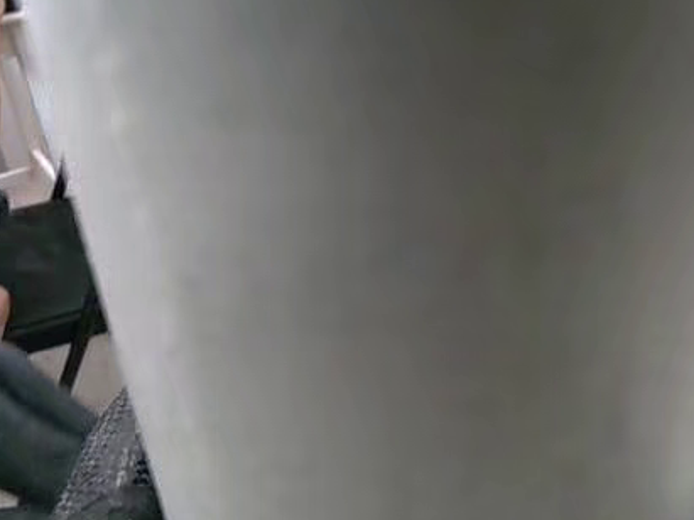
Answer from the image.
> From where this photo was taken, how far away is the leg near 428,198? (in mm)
48 mm.
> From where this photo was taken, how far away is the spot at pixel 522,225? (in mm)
49 mm.
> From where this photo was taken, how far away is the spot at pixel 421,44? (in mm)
43 mm.
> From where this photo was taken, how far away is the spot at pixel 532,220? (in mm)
49 mm.
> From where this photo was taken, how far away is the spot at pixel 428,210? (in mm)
48 mm.
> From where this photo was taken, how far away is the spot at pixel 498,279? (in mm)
51 mm.
